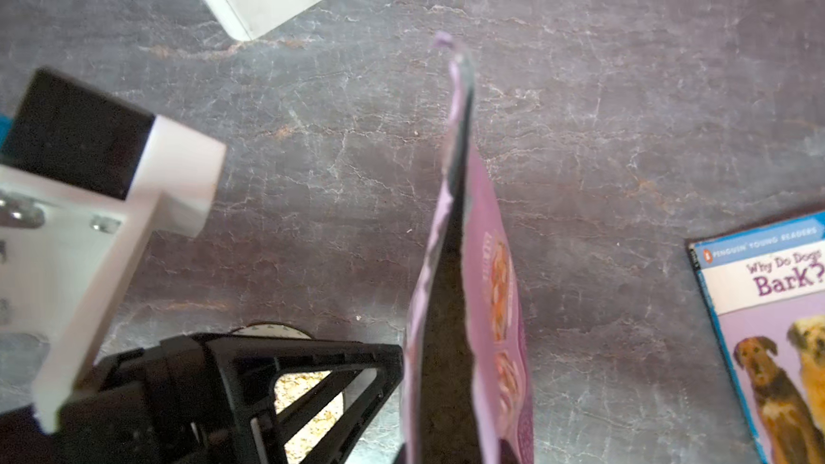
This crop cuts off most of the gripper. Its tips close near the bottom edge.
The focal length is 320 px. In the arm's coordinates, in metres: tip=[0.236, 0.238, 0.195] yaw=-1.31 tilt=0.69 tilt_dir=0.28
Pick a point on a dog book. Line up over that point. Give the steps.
Dog book: pixel (799, 282)
Spot straight below the gripper: (455, 393)
Gap right in the picture ≈ 0.307 m
Gap up in the picture ≈ 0.090 m
Picture right, in the arm's axes = (cos(yaw), sin(yaw)) = (cos(-1.31), sin(-1.31)) = (0.258, -0.966)
Picture up, in the arm's axes = (-sin(yaw), cos(yaw)) = (0.966, 0.258)
Move = gap right × picture right + gap up × picture up = 0.307 × (0.258, -0.966) + 0.090 × (0.966, 0.258) = (0.166, -0.273) m
Goal = tip + move = (0.236, 0.238) + (0.166, -0.273) = (0.402, -0.035) m
Distance to move = √(0.166² + (-0.273)²) = 0.320 m
Lined up to begin with (within 0.02 m)? 0.320 ≥ 0.02, so no
